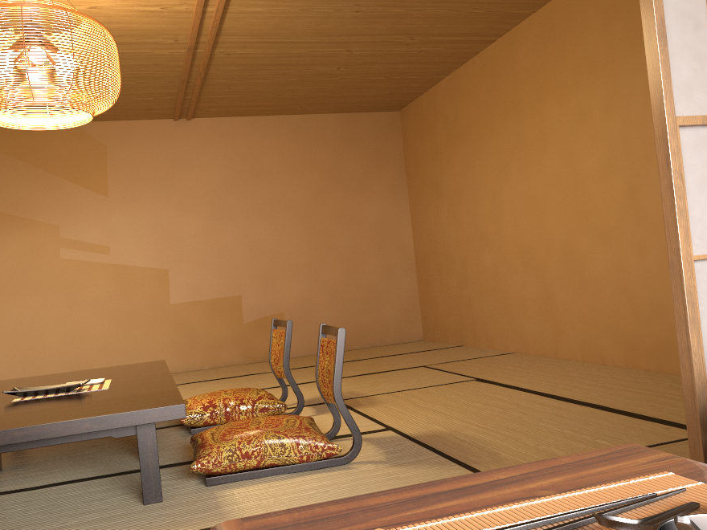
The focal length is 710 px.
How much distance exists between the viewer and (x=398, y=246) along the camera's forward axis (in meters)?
7.67

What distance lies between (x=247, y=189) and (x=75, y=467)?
170 inches

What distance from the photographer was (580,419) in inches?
127

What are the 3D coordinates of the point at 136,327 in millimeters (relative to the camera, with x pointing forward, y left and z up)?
(6847, 2091, -601)

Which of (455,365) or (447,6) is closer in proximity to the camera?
(447,6)

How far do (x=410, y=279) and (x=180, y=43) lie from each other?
12.1ft

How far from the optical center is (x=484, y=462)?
2.67 m

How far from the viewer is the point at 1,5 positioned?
10.4ft

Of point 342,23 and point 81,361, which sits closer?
point 342,23

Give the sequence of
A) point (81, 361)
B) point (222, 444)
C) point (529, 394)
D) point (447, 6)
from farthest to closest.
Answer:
point (81, 361), point (447, 6), point (529, 394), point (222, 444)

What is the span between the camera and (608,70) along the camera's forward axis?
4.42 metres

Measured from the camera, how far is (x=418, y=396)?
425cm

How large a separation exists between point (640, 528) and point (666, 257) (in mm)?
3872

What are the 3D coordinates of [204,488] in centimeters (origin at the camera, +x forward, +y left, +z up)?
(270, 57, -85)

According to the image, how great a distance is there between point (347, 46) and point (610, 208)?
2304 millimetres

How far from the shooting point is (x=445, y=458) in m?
2.79

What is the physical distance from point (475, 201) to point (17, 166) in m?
4.23

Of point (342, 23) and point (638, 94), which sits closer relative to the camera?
point (638, 94)

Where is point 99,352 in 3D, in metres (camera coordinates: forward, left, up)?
(6.73, 2.42, -0.83)

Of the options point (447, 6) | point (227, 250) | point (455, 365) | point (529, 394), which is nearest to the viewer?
point (529, 394)

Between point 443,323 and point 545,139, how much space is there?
8.34 ft

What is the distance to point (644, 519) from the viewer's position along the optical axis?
1.96ft

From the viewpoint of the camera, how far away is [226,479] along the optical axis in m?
2.73
